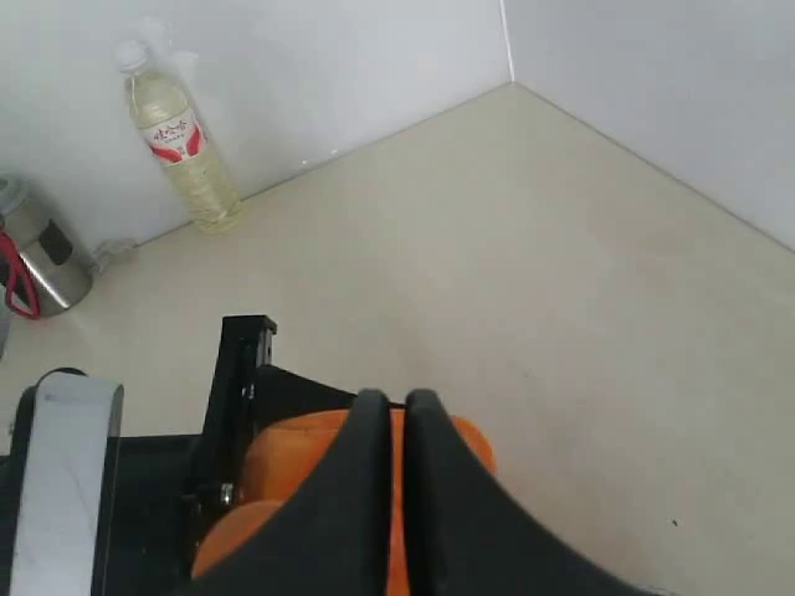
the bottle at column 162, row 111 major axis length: 22.5 cm
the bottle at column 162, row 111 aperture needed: 5.9 cm
